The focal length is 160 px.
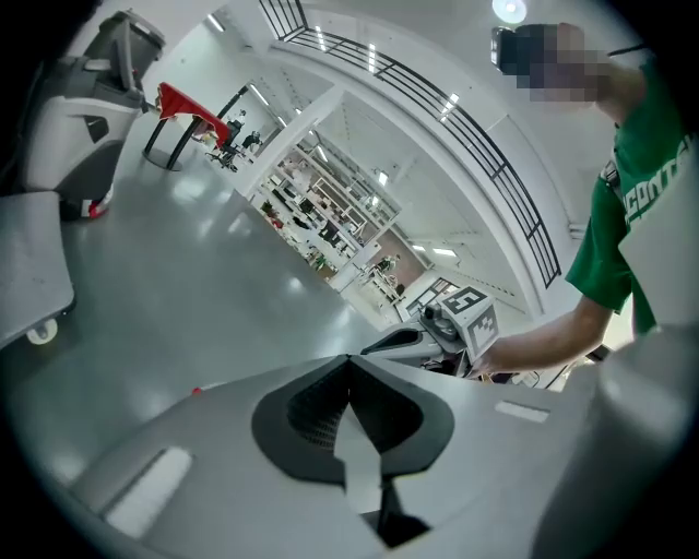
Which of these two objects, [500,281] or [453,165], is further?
[500,281]

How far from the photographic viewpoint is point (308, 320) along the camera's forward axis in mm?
1449

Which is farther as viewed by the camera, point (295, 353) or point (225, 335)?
point (295, 353)

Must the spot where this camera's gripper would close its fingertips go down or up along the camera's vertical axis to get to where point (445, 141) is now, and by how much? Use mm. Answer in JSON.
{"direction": "up", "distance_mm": 1903}

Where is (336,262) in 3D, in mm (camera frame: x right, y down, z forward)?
(-193, -240, 2531)

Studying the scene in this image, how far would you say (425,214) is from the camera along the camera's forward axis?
412.0 cm

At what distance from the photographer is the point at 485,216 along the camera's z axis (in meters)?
1.921

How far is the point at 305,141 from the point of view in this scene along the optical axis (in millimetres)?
5181

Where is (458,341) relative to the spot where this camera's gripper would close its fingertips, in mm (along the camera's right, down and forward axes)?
(136, 31, 78)

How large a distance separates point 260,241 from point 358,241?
54.60 inches

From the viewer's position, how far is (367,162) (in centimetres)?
410.0

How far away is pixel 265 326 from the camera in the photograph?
3.294ft

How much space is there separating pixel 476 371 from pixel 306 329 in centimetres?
129.8

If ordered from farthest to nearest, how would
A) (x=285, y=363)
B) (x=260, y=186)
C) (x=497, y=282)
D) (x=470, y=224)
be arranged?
(x=497, y=282) > (x=470, y=224) > (x=260, y=186) > (x=285, y=363)

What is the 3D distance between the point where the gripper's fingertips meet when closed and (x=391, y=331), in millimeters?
151

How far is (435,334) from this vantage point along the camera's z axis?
8.27 inches

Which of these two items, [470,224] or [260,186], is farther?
[470,224]

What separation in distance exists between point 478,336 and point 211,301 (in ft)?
3.723

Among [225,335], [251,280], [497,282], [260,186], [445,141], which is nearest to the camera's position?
[225,335]

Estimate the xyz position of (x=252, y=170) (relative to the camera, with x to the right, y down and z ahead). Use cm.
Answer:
(-148.1, -165.0, 205.8)

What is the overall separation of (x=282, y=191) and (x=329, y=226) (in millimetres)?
1638

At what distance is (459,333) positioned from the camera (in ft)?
0.620

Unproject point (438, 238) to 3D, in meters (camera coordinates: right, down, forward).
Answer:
(2.599, -1.156, 4.407)

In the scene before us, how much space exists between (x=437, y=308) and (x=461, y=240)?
4008mm

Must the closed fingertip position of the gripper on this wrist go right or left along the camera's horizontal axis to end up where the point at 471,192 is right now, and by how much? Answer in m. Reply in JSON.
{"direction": "right", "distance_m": 1.713}

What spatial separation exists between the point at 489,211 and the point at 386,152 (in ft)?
8.121

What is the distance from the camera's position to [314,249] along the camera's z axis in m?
2.880
